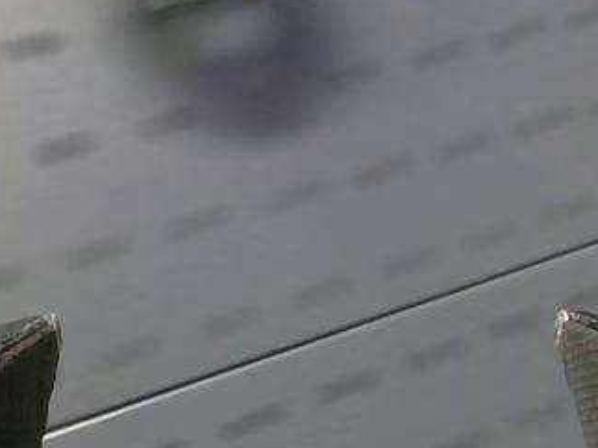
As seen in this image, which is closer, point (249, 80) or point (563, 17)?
point (249, 80)

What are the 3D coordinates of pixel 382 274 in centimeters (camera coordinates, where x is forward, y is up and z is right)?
(21.7, -1.6, 2.4)

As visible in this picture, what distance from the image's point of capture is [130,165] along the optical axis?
0.642ft

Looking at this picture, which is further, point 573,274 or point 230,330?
point 573,274

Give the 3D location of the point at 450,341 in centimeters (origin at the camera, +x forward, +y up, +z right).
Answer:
(22.1, -3.6, 4.5)

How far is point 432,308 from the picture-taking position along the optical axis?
220mm

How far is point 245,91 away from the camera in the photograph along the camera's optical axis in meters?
0.207

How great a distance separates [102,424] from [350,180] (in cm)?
9.8

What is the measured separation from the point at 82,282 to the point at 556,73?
0.161 meters

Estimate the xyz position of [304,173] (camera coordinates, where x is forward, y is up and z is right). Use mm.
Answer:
(211, 14, 1)

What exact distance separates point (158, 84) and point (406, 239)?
0.085 meters

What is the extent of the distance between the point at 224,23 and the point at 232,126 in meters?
0.029

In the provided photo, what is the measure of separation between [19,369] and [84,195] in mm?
113

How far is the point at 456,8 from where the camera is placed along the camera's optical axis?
0.761 feet

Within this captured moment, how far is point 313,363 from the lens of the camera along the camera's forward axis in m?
0.208

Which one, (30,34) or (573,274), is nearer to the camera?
(30,34)

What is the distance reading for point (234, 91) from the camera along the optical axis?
0.676 feet

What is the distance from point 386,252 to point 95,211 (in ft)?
0.278

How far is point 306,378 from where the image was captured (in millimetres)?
207

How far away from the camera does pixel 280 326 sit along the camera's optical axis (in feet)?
0.677

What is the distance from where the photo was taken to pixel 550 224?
23.5 centimetres
